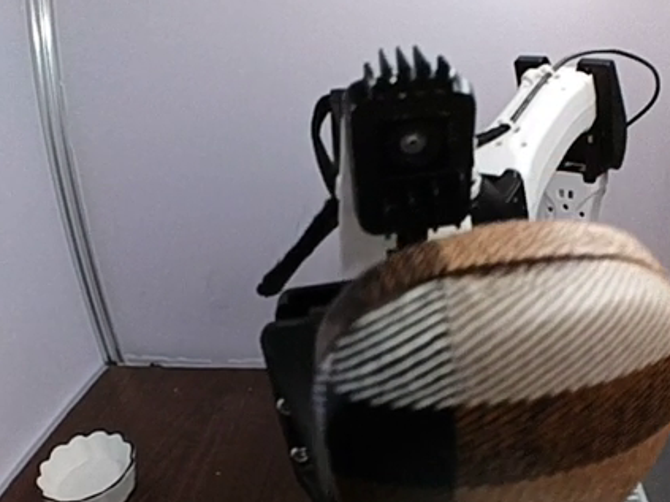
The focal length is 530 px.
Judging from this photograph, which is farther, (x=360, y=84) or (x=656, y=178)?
(x=656, y=178)

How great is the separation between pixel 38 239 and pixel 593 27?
906 millimetres

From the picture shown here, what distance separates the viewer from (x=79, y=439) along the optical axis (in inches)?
25.23

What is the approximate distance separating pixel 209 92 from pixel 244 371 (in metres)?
0.445

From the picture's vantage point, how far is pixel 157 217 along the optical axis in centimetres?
86.7

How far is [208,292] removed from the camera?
0.900 metres

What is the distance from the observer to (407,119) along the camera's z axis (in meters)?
0.144

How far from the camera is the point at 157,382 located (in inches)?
33.12

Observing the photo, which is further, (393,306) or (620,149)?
(620,149)

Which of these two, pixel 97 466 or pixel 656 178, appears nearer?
pixel 97 466

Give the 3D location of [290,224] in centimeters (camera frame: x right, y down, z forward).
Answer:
(-6.9, -4.2, 83.2)

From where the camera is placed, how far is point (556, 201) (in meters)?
0.503

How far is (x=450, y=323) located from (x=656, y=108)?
78.2cm

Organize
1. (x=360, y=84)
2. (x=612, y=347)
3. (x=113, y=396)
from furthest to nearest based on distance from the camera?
(x=113, y=396) > (x=360, y=84) > (x=612, y=347)

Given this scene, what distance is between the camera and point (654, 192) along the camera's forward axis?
70.3 centimetres

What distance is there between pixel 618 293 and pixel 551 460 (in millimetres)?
25

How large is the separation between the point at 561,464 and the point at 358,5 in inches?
29.06

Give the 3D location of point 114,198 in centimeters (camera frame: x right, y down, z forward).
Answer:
(-37.9, -9.6, 86.9)

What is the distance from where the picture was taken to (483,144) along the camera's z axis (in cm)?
36.5

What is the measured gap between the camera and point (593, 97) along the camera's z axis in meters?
0.421

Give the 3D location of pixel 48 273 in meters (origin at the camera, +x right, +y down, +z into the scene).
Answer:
(-0.484, 0.025, 0.815)

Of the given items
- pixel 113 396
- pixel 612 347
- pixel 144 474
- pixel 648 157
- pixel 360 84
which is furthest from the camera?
pixel 113 396

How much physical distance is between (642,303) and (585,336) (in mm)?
12
